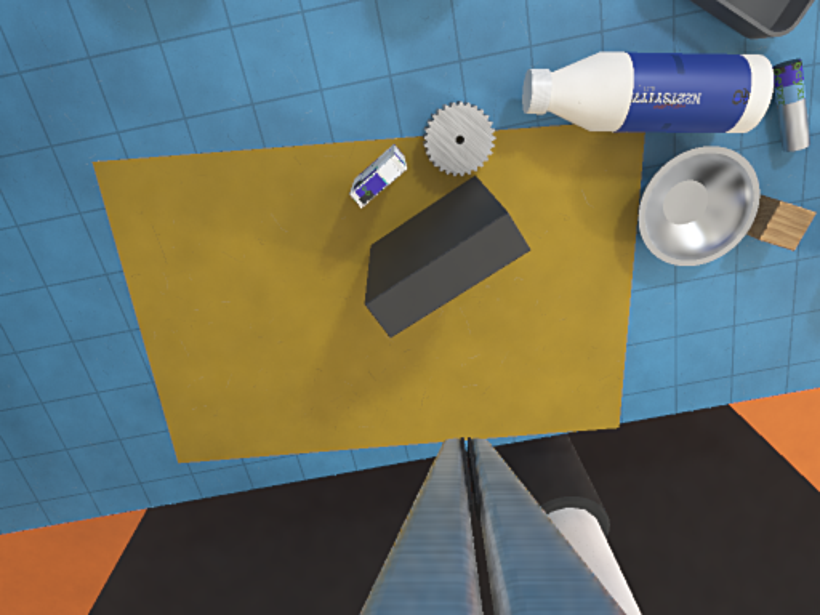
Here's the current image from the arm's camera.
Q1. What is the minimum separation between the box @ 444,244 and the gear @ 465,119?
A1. around 0.6 cm

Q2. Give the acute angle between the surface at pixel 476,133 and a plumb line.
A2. around 90°

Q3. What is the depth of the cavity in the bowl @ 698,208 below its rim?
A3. around 2.1 cm

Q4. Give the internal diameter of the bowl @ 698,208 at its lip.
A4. around 8.5 cm

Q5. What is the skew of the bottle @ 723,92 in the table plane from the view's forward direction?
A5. around 84°

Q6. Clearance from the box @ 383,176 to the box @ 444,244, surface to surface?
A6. around 3.9 cm

